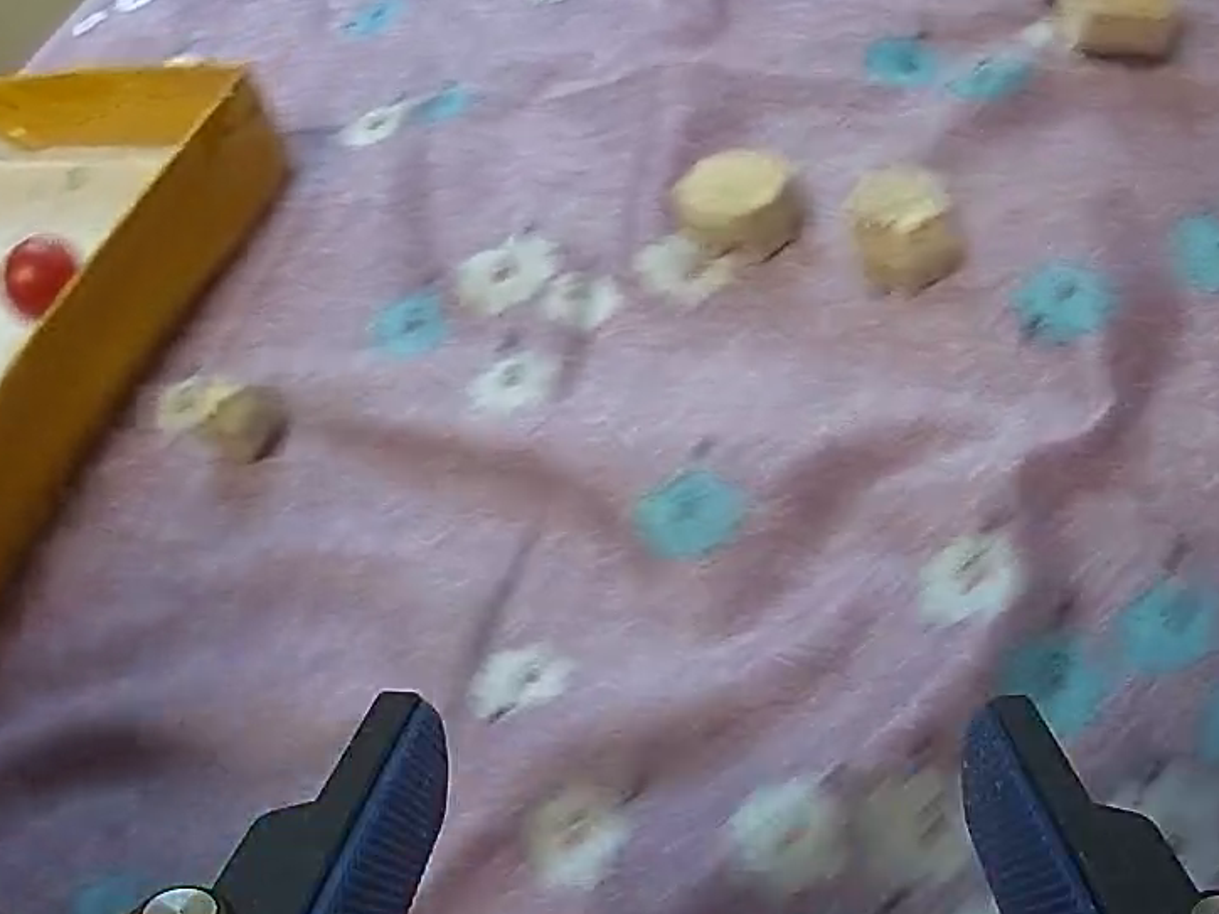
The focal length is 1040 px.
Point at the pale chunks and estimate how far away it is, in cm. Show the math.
Pixel: (906, 231)
Edges: (853, 246), (955, 213)
Apparent size = √((955 − 853)² + (246 − 213)²) = 107 px
Actual size ≈ 2.4 cm
Depth = focal length × actual size ÷ apparent size = 1040 × 2.4 ÷ 107 = 23.3 cm
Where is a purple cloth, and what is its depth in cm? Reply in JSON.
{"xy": [1041, 500], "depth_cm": 18.9}
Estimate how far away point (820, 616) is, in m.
0.18
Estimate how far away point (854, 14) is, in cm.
30.0
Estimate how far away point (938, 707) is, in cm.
16.9
